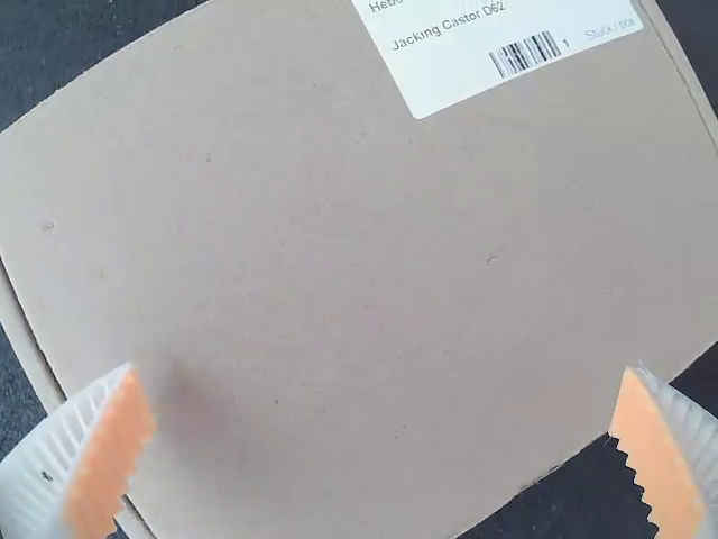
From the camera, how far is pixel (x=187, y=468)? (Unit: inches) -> 4.6
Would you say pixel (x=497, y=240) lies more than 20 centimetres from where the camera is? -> no
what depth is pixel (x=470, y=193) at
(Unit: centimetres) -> 12.8
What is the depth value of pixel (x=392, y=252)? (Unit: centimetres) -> 12.5
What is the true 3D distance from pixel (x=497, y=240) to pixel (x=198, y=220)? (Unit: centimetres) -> 6.2
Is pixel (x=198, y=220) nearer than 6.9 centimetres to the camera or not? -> no
